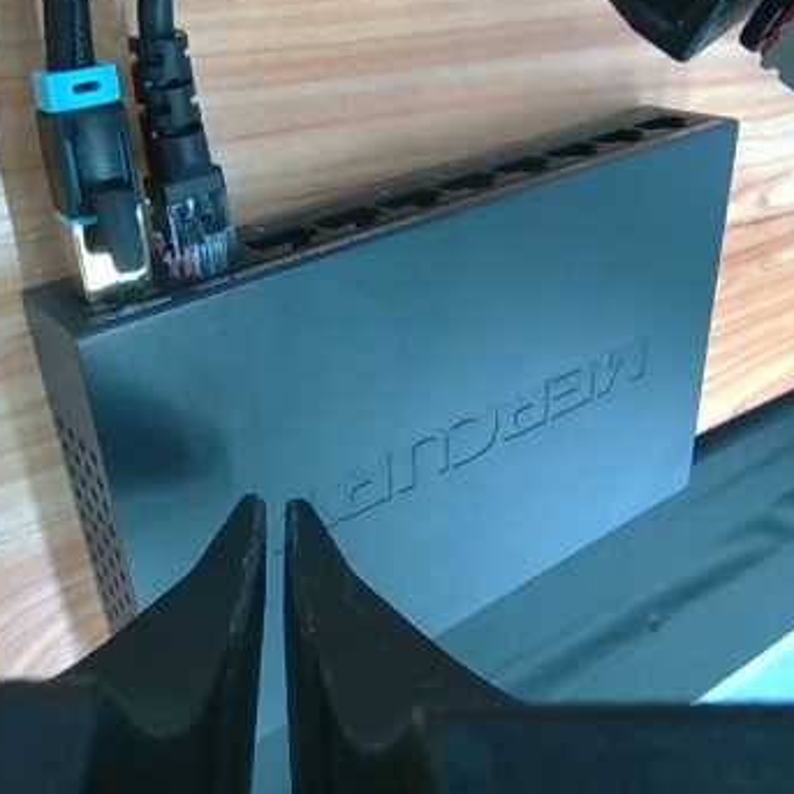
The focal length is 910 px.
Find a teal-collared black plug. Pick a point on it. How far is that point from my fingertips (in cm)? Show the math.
Where the fingertips would meet: at (272, 522), depth ≈ 14.9 cm
Teal-collared black plug: at (82, 112), depth ≈ 12.9 cm
Ahead = object depth - fingertip depth = 12.9 - 14.9 = -2.0 cm
Right of the fingertips ≈ -2.7 cm
Down from the fingertips ≈ -6.1 cm
Distance = sqrt(ahead^2 + right^2 + down^2) = sqrt((-2.0)^2 + (-2.7)^2 + (-6.1)^2) = 7.0 cm
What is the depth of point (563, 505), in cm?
21.4
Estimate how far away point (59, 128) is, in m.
0.13
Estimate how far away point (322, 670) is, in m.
0.08
